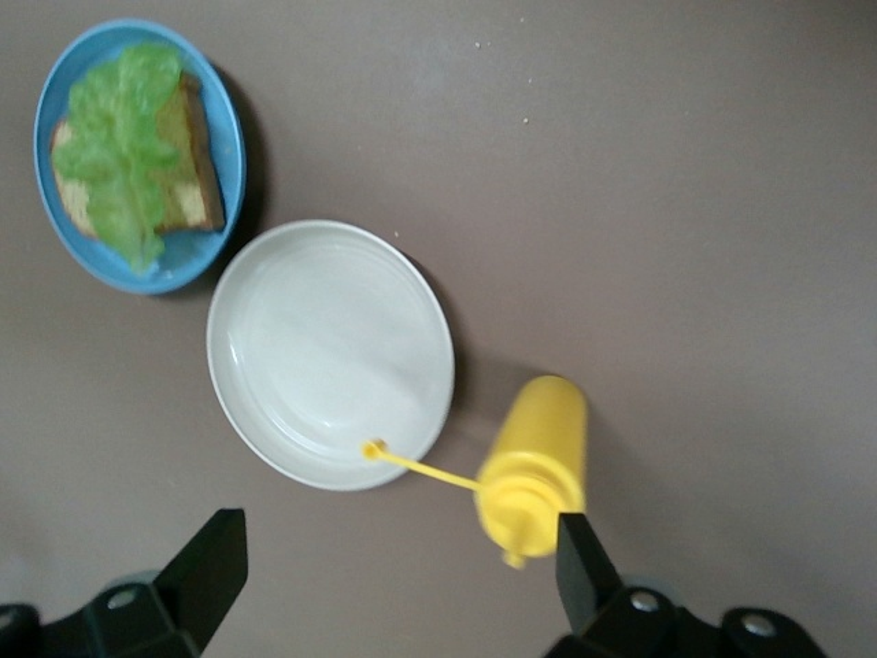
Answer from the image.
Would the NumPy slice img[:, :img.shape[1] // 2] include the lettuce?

yes

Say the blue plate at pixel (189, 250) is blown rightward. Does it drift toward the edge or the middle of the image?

the middle

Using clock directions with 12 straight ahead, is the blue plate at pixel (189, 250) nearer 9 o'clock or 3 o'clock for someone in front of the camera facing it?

3 o'clock

